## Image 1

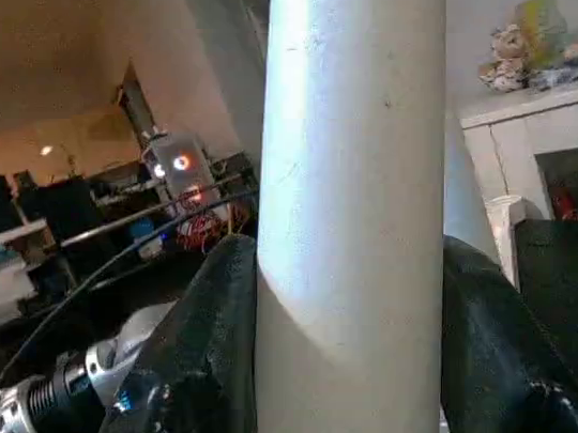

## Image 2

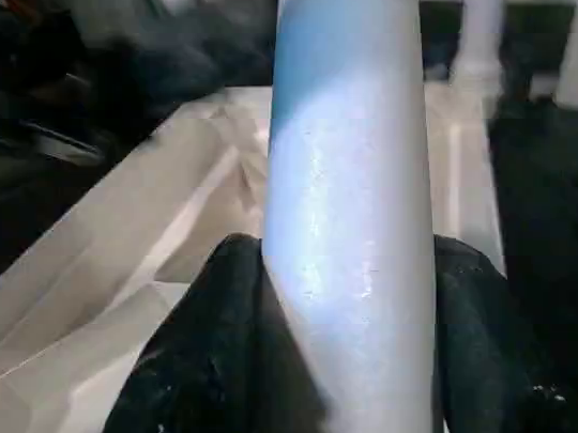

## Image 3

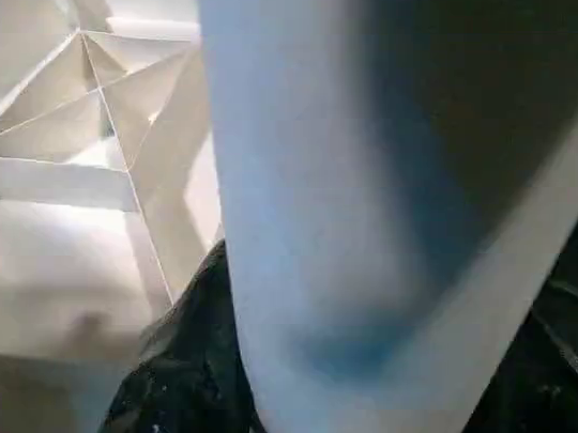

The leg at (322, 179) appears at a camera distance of 5 cm.
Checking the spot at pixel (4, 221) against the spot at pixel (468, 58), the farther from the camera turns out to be the spot at pixel (4, 221).
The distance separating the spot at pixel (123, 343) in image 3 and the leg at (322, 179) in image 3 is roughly 22 cm.
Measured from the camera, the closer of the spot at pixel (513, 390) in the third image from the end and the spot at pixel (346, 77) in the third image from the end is the spot at pixel (513, 390) in the third image from the end.
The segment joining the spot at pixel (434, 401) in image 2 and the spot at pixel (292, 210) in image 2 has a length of 5 cm.
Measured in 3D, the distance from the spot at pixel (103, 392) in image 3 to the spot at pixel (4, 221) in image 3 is 14 cm.
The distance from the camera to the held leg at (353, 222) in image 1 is 8 cm.
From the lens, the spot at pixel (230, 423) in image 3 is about 7 cm away.
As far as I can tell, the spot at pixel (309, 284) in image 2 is 8 cm from the camera.
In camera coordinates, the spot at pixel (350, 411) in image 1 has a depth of 8 cm.
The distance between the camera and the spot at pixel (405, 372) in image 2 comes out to 8 cm.
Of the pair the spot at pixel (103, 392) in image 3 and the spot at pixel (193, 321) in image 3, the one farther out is the spot at pixel (103, 392) in image 3.
